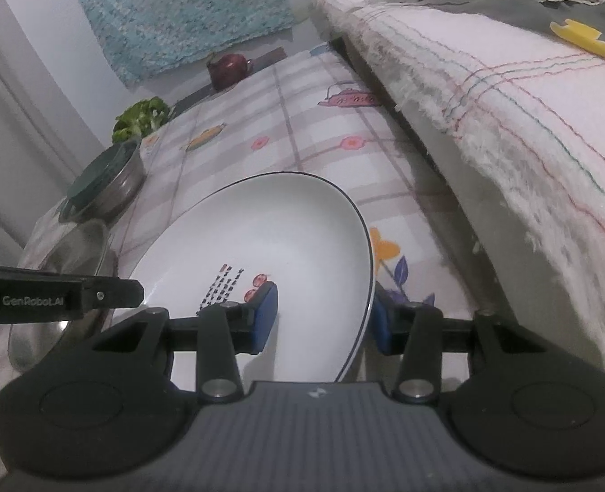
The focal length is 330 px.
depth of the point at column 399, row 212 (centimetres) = 21.0
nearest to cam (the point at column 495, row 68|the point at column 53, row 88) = point at column 495, row 68
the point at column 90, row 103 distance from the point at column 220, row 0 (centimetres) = 100.3
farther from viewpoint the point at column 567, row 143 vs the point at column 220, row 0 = point at column 220, row 0
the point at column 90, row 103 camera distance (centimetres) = 156.4
